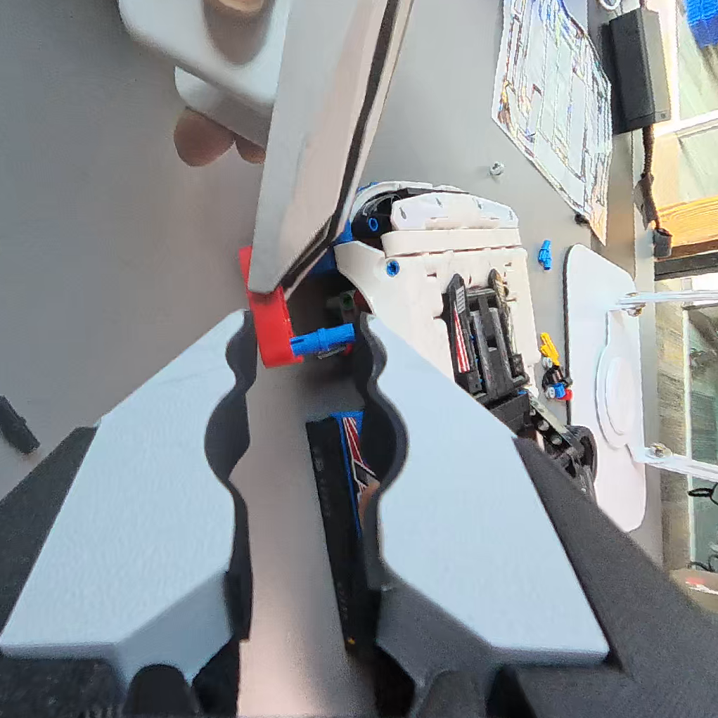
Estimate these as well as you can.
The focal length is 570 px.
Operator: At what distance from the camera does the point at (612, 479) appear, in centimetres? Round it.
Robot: About 47 cm
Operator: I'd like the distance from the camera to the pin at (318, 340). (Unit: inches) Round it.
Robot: About 6 in
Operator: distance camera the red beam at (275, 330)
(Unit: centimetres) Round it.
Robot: About 14 cm
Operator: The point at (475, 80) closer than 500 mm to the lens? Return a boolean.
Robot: True
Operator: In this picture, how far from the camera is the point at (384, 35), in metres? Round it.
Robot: About 0.15 m
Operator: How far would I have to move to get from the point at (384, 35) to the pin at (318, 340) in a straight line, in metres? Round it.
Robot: About 0.08 m
